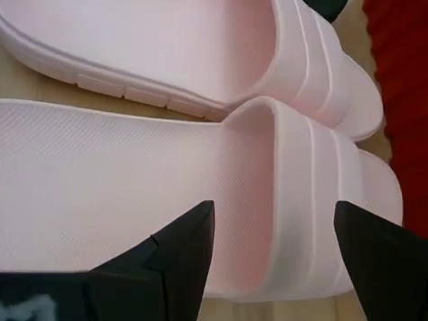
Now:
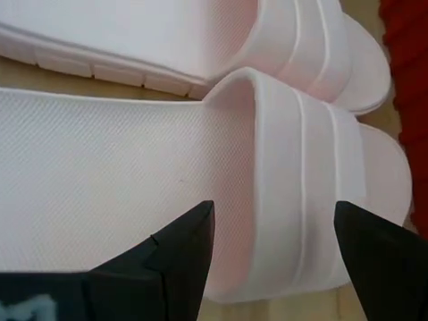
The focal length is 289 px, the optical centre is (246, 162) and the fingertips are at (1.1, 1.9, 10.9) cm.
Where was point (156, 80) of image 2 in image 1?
[179, 103]
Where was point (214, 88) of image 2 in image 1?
[234, 112]
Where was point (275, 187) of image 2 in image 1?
[289, 198]
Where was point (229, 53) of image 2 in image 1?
[248, 83]
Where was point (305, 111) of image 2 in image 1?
[314, 134]
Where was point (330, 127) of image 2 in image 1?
[334, 149]
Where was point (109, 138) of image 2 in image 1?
[137, 151]
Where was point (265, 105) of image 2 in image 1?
[283, 127]
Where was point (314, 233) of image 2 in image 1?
[322, 241]
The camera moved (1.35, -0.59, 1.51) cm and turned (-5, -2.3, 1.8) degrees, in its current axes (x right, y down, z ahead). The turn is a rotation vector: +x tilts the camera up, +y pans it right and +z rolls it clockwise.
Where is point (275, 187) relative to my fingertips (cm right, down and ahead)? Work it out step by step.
In image 1: (289, 198)
Lens distortion: small
Corrected for the turn = (289, 198) rotated by (5, 2.3, -1.8) degrees = (301, 171)
Shift in x = 301 - 275 = 26 px
Pixels from centre = 301 - 246 = 55 px
Depth = (focal length * move right - pixels from centre * move ahead) / shift = (289 * 1.35 - 55 * 1.51) / 26 = (390.15 - 83.05) / 26 = 307.1 / 26 = 11.8 cm
Right of the camera = (x - centre x) * depth / focal length = (275 - 246) * 11.8 / 289 = 1.2 cm
Down from the camera = (y - centre y) * depth / focal length = (187 - 162) * 11.8 / 289 = 1.0 cm
Offset = (right, down, depth) - fingertips = (1.2, 1.0, 11.8) - (1.1, 1.9, 10.9) = (0.1, -0.9, 0.9) cm
Between the fingers? maybe
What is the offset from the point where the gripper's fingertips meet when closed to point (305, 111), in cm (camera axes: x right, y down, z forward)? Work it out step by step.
In image 1: (314, 134)
Lens distortion: small
Corrected for the turn = (314, 134) rotated by (5, 2.3, -1.8) degrees = (326, 105)
Shift in x = 326 - 305 = 21 px
Pixels from centre = 326 - 246 = 80 px
Depth = (focal length * move right - pixels from centre * move ahead) / shift = (289 * 1.35 - 80 * 1.51) / 21 = (390.15 - 120.8) / 21 = 269.35 / 21 = 12.8 cm
Right of the camera = (x - centre x) * depth / focal length = (305 - 246) * 12.8 / 289 = 2.6 cm
Down from the camera = (y - centre y) * depth / focal length = (111 - 162) * 12.8 / 289 = -2.3 cm
Offset = (right, down, depth) - fingertips = (2.6, -2.3, 12.8) - (1.1, 1.9, 10.9) = (1.5, -4.2, 1.9) cm
Between the fingers? no
